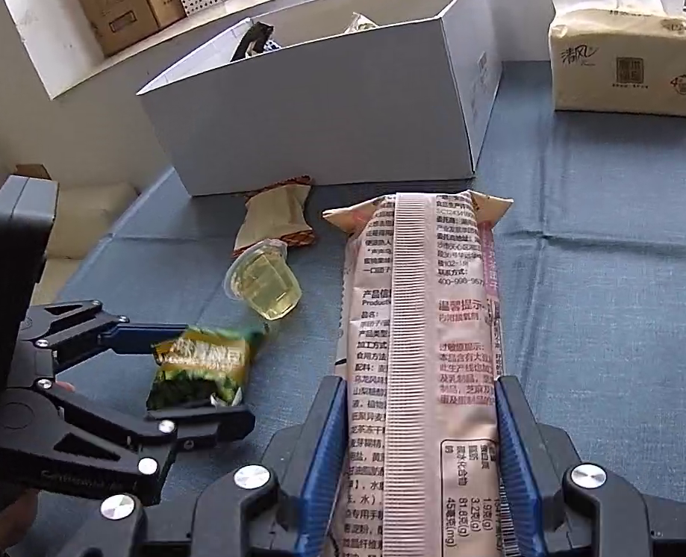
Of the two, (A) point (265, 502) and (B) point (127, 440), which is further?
(B) point (127, 440)

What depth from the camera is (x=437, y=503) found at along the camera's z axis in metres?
0.090

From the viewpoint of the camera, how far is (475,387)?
4.21 inches

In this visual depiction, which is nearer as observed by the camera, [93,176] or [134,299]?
[134,299]

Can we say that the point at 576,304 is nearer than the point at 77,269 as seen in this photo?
Yes

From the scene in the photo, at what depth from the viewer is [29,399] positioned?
16.1cm

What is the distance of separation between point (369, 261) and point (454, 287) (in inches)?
0.99

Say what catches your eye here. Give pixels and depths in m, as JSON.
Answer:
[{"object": "white box", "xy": [334, 105], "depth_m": 0.308}, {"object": "long pink snack pack", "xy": [424, 390], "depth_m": 0.107}]

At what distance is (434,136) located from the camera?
0.299 meters

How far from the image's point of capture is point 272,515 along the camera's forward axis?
0.073 m

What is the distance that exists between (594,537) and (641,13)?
0.386m

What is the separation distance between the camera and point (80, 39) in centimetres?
85.4

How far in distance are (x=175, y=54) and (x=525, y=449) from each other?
72.6 cm

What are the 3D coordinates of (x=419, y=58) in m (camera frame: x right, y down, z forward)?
(0.044, -0.136, 0.259)

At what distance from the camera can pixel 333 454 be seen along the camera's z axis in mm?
94

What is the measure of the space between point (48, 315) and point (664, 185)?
1.292ft

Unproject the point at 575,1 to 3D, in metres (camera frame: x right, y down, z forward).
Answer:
(0.186, -0.236, 0.299)

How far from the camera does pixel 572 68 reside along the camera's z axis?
1.004ft
